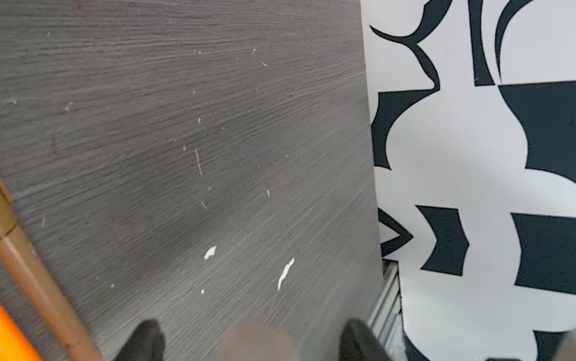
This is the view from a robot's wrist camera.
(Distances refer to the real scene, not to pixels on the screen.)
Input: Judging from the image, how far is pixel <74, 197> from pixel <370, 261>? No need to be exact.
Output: I get 47 centimetres.
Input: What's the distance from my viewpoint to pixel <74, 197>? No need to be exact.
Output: Close to 19 centimetres.
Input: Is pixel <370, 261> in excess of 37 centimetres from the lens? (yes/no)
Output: Yes
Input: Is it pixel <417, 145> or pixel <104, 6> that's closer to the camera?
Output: Pixel <104, 6> is closer to the camera.
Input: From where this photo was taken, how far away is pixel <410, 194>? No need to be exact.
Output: Looks like 68 centimetres.
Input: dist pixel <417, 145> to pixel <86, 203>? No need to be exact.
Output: Just about 54 centimetres.
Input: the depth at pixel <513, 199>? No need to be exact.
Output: Looks like 62 centimetres.
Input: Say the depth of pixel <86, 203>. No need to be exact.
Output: Pixel <86, 203> sits about 19 centimetres away.
